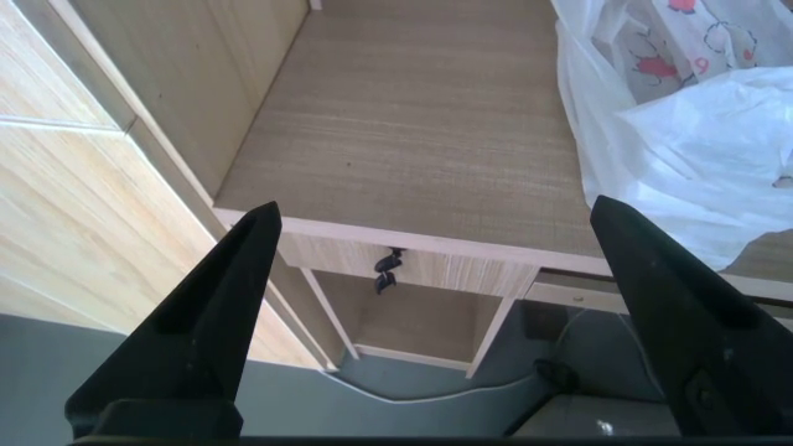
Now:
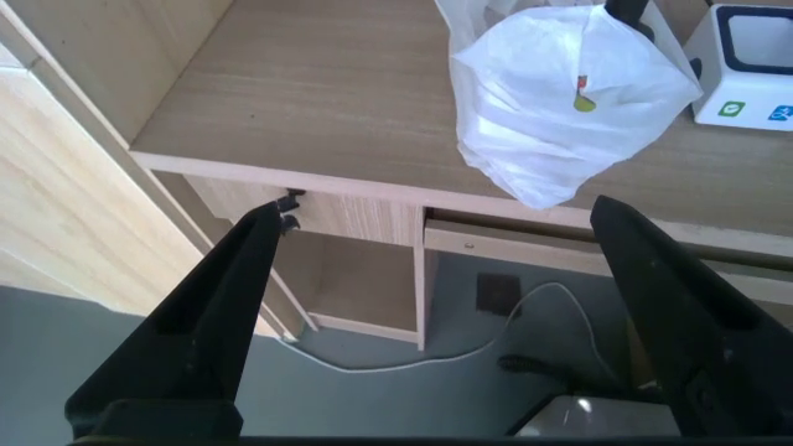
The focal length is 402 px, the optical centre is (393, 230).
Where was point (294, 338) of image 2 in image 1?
[335, 368]
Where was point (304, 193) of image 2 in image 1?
[405, 251]
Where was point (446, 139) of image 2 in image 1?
[573, 192]
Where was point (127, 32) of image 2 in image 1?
[214, 76]
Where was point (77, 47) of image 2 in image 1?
[172, 100]
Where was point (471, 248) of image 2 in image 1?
[580, 301]
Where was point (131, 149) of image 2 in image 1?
[216, 205]
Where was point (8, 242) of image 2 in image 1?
[44, 283]
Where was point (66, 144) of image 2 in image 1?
[145, 203]
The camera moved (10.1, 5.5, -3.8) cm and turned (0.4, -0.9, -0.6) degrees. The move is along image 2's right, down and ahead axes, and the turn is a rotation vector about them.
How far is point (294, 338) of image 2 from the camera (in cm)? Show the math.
In image 1: (335, 368)
Lens distortion: small
With the camera's turn undone = (335, 368) rotated by (-0.4, 0.9, 0.6) degrees = (340, 370)
Parallax in x = 340 − 294 = 46 px
Pixels from centre = 340 − 393 = -53 px
Depth = (focal length × move right − pixels from centre × move ahead) / parallax = (402 × 10.1 − (-53) × (-3.8)) / 46 = (4060.2 − 201.4) / 46 = 3858.8 / 46 = 83.9 cm
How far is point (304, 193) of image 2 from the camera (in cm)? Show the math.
In image 1: (405, 251)
Lens distortion: small
With the camera's turn undone = (405, 251) rotated by (-0.4, 0.9, 0.6) degrees = (411, 254)
Parallax in x = 411 − 304 = 107 px
Pixels from centre = 411 − 393 = 18 px
Depth = (focal length × move right − pixels from centre × move ahead) / parallax = (402 × 10.1 − 18 × (-3.8)) / 107 = (4060.2 − (-68.4)) / 107 = 4128.6 / 107 = 38.6 cm
